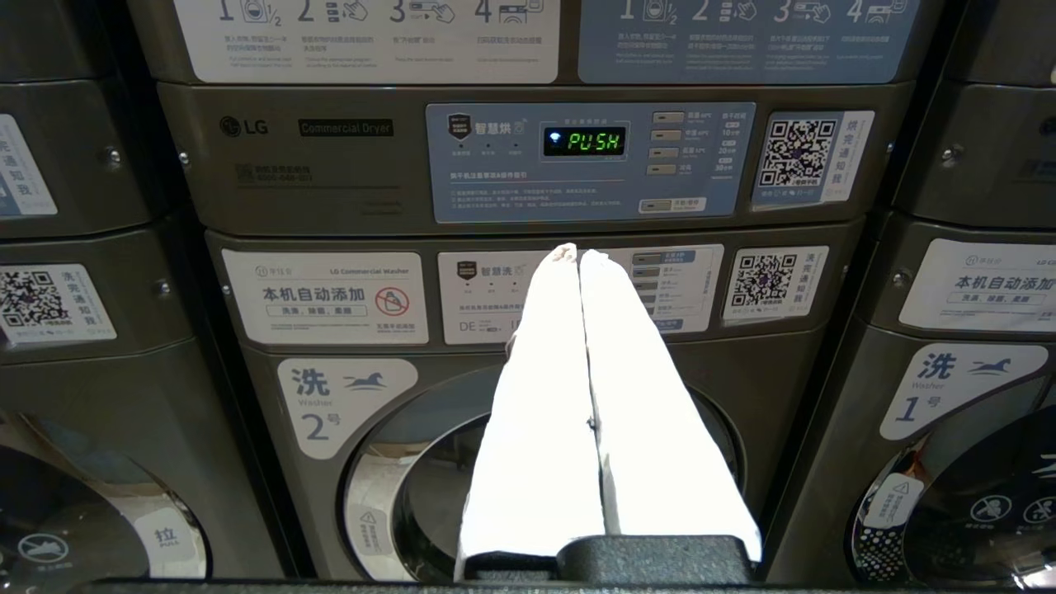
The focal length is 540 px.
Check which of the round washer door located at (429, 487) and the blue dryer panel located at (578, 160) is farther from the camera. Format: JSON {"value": "round washer door"}
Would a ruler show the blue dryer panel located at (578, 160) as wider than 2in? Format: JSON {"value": true}
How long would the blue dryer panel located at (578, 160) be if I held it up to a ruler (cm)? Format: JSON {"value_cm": 28.0}
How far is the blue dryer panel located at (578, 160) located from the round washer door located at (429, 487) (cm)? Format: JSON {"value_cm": 45.7}
